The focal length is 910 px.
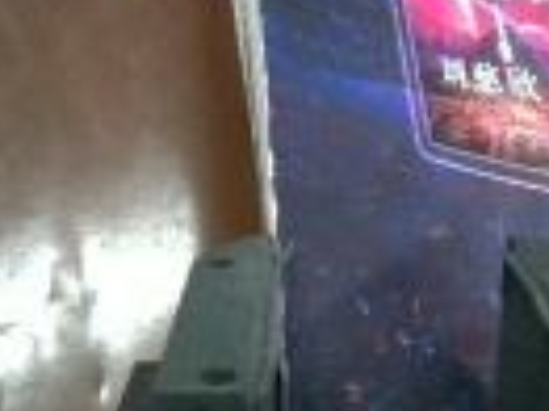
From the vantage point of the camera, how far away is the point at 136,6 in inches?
5.53

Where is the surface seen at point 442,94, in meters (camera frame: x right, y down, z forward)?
(0.023, -0.015, 0.124)

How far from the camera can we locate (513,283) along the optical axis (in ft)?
0.30

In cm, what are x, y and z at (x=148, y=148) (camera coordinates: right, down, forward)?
(-1.7, -0.8, 12.9)

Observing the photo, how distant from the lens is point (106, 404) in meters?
0.11

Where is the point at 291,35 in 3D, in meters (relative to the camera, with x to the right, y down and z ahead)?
(0.002, -0.022, 0.120)

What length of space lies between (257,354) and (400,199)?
42 mm

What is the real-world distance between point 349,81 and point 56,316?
4.8 cm

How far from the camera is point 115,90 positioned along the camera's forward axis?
0.435 ft

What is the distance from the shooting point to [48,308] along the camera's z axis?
115 millimetres

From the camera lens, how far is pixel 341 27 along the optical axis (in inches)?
4.89

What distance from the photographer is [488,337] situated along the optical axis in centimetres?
10.4

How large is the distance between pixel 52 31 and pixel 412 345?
7.1 centimetres

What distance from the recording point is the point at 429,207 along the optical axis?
0.368 feet

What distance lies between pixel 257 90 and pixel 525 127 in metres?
0.04

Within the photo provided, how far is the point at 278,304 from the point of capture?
89 millimetres
